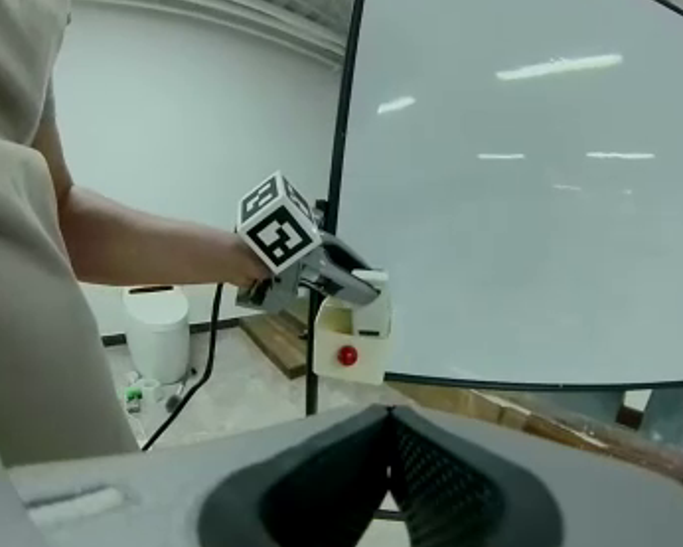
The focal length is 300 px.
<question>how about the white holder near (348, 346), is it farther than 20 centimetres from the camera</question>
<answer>yes</answer>
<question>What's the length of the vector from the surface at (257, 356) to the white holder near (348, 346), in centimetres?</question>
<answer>about 197.6 centimetres</answer>
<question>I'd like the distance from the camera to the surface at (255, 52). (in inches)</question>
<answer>about 85.7 inches</answer>
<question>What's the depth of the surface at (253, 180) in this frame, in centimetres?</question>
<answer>about 249.0 centimetres</answer>
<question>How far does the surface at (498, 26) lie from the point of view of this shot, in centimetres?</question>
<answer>about 38.3 centimetres</answer>
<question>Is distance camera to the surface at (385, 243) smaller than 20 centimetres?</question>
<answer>no</answer>
